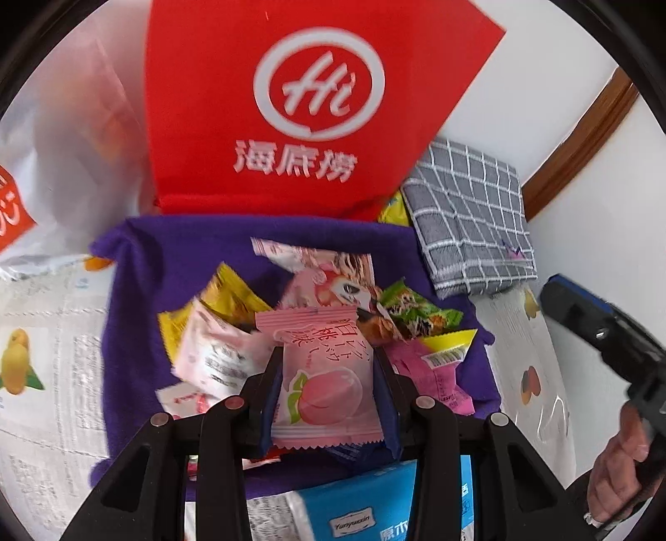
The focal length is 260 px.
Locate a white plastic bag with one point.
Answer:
(63, 146)

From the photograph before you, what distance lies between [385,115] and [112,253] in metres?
0.239

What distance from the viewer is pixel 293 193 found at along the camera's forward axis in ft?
0.688

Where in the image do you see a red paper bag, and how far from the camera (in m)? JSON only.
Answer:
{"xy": [291, 104], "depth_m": 0.133}

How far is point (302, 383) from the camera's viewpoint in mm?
92

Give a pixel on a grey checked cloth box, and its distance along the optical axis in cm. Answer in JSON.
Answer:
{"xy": [470, 225], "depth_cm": 29.1}

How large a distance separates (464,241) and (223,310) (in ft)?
0.853

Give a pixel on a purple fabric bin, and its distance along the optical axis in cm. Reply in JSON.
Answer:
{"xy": [137, 300], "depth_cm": 15.8}

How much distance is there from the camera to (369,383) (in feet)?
0.327

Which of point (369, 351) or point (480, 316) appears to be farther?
point (480, 316)

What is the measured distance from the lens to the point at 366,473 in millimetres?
132

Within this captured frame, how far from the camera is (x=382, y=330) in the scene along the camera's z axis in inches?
6.54

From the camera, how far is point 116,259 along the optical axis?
15.0 cm

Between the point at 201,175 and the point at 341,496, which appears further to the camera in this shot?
the point at 201,175

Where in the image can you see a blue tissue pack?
(362, 512)

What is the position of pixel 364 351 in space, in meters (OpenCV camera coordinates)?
(0.016, 0.028, 0.111)

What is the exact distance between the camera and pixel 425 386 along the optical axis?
0.154 metres

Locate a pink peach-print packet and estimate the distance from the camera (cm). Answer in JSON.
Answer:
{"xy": [329, 391], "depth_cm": 9.0}

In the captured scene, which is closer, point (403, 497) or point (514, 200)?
point (403, 497)

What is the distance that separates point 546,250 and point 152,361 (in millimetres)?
748

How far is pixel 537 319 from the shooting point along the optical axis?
36.6 cm

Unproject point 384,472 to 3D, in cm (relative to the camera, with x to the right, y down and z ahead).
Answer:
(3.6, 11.6, 12.8)

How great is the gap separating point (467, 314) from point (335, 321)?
187mm
